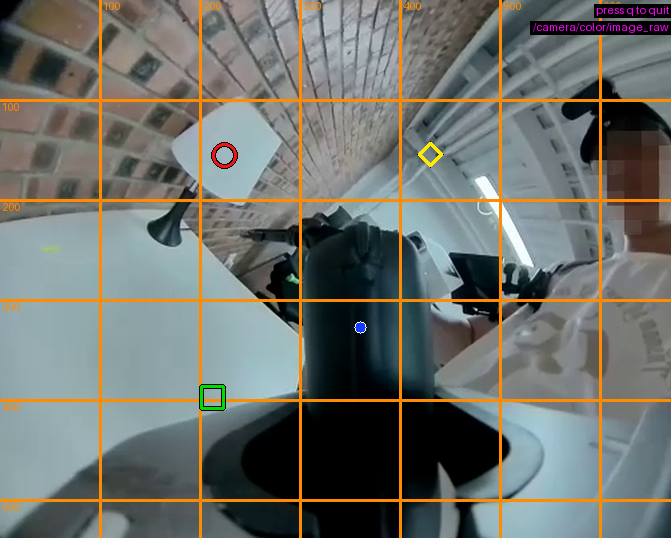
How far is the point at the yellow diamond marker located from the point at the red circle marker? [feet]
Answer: My estimate is 8.7 ft.
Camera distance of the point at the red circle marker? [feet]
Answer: 1.2 ft or so.
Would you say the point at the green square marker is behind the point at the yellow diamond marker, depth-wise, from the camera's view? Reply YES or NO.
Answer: NO
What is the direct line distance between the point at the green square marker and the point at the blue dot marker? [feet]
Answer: Just about 1.2 ft.
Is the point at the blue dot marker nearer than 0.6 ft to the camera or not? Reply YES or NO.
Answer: YES
